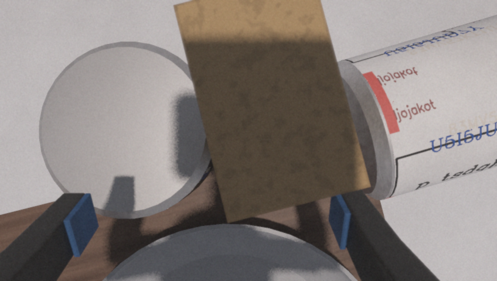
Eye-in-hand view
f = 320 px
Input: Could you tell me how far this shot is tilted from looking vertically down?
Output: approximately 2°
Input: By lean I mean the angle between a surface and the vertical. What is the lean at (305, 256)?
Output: approximately 52°
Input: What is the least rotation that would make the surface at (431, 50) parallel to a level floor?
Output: approximately 45°
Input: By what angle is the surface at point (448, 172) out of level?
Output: approximately 52°
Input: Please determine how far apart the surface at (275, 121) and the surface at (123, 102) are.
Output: approximately 11 centimeters
